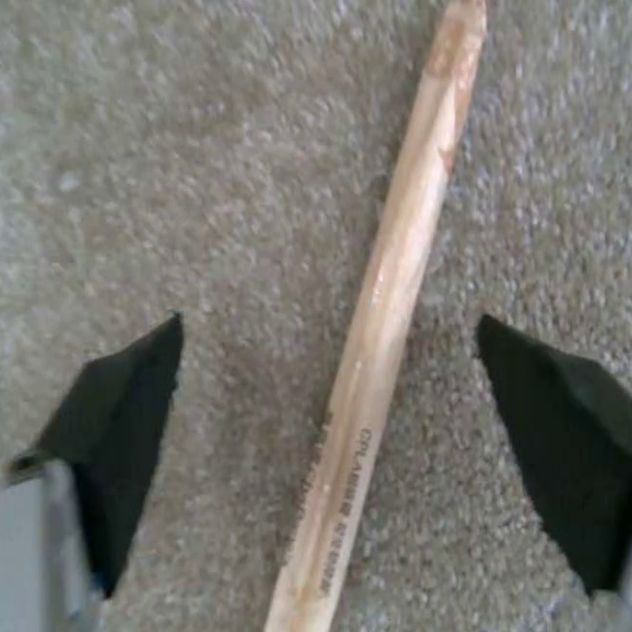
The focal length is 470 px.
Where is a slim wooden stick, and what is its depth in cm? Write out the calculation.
Position in the image: (393, 290)
Endpoints: (352, 319), (407, 335)
Size in pixels = √((407 - 352)² + (335 - 319)²) = 57 px
Actual size ≈ 1.5 cm
Distance from the camera = focal length × actual size / size in pixels = 470 × 1.5 / 57 = 12.4 cm
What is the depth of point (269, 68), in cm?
14.8
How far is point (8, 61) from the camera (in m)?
0.17
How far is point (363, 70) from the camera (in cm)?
14.2
